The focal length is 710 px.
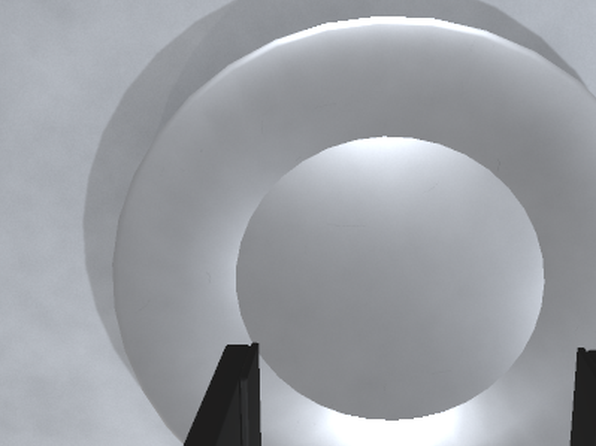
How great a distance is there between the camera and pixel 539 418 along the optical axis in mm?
333

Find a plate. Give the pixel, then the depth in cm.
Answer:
(393, 266), 32.4 cm

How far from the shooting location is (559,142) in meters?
0.288

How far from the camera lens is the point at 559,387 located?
328 mm

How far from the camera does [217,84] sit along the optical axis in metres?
0.289

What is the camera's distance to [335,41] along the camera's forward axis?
279mm

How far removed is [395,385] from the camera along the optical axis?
13.55 inches

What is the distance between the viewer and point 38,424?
376 millimetres

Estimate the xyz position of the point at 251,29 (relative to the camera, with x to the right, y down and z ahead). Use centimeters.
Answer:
(-1.9, -8.2, 29.8)

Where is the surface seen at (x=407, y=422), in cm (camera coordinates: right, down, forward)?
(5.3, 9.6, 35.0)

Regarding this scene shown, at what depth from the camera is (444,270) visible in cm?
32.2
